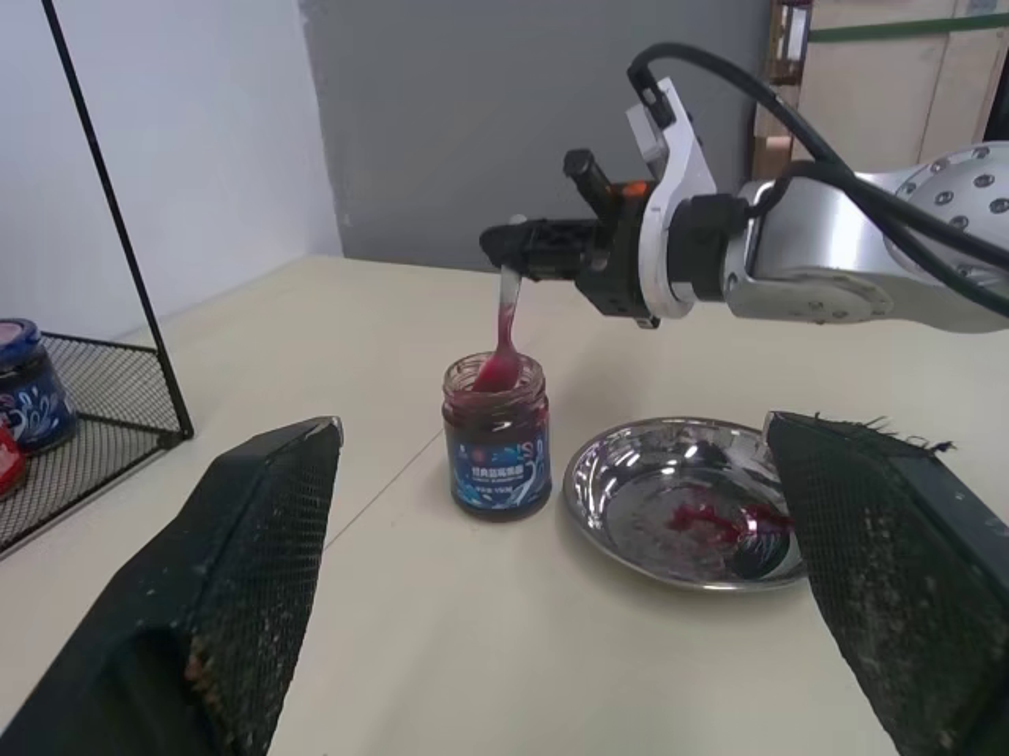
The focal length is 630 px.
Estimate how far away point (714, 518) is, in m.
0.328
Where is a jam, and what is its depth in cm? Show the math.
Position in the image: (495, 435)
Endpoints: (446, 439), (547, 434)
Size in pixels = sqrt((547 - 446)**2 + (439 - 434)**2) = 101 px
Actual size ~ 5.3 cm
Distance from the camera = focal length * actual size / size in pixels = 630 * 5.3 / 101 = 33.1 cm
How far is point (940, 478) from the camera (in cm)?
6.8
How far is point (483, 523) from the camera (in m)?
0.351
